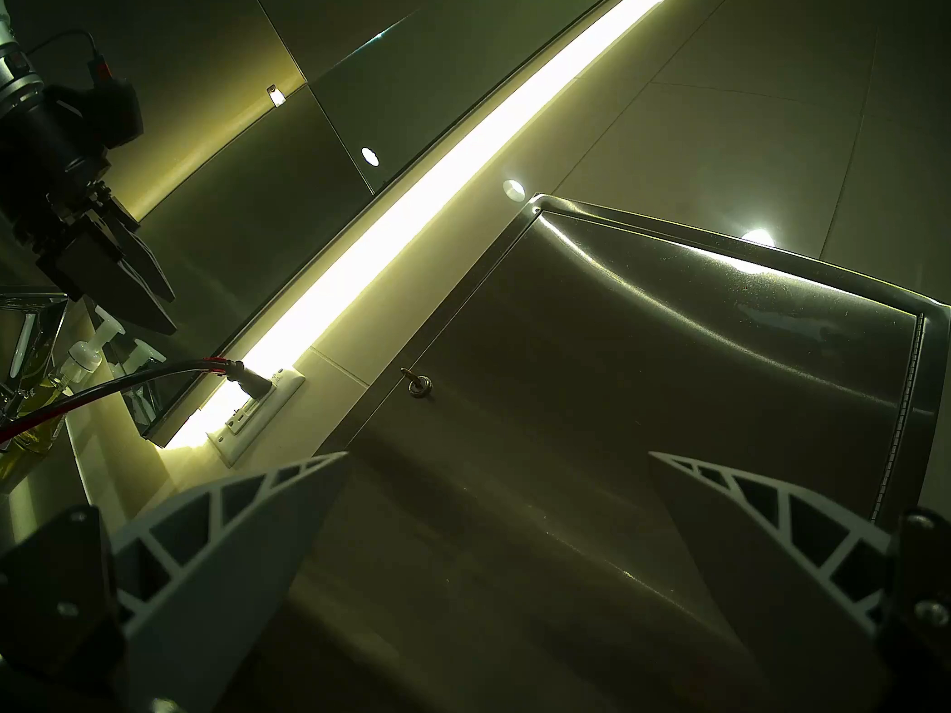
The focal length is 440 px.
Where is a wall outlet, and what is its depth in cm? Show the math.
Position in the image: (251, 417)
Edge pixels: (218, 451), (288, 368)
Apparent size = √((288 - 218)² + (451 - 368)²) = 109 px
Actual size ≈ 11.4 cm
Distance = focal length · actual size / apparent size = 440 · 11.4 / 109 = 46.0 cm
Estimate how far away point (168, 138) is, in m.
0.941
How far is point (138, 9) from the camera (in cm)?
75.6
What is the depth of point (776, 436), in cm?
30.2
